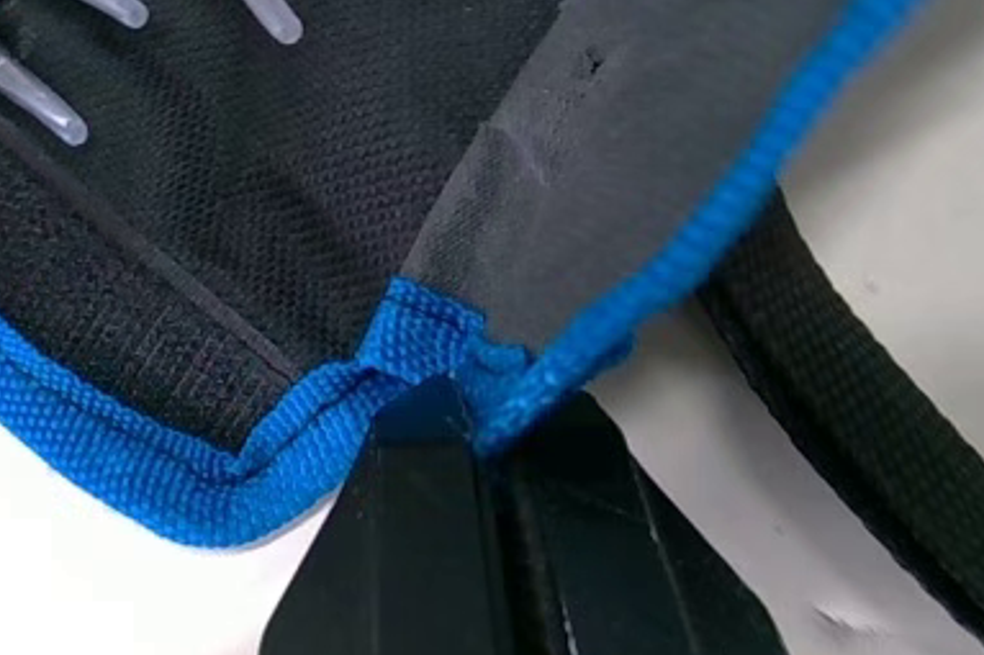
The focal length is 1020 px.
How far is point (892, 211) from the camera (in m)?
0.100
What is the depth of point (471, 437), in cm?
8.0
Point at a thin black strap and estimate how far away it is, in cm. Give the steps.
Location: (874, 435)
Endpoints: (838, 493), (938, 412)
Size in pixels = √((938 - 838)² + (493 - 412)²) = 129 px
True size ≈ 1.2 cm
Depth = focal length · true size / size in pixels = 1020 · 1.2 / 129 = 9.5 cm
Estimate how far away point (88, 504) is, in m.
0.122
